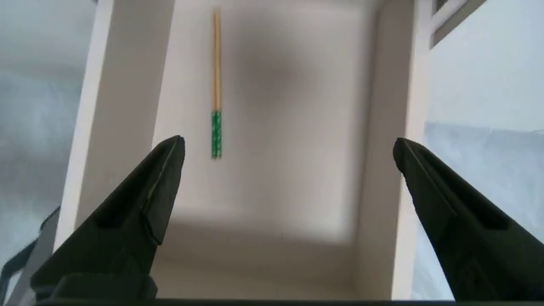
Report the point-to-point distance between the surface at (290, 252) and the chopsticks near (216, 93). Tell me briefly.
The Euclidean distance from the surface at (290, 252) to the chopsticks near (216, 93) measures 24 cm.

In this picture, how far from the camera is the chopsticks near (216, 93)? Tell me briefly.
Along the camera's viewing axis, the chopsticks near (216, 93) is 38 cm out.

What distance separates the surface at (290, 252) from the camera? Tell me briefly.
In this image, the depth of the surface at (290, 252) is roughly 38 cm.

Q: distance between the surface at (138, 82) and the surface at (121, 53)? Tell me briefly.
The distance from the surface at (138, 82) to the surface at (121, 53) is 4 cm.

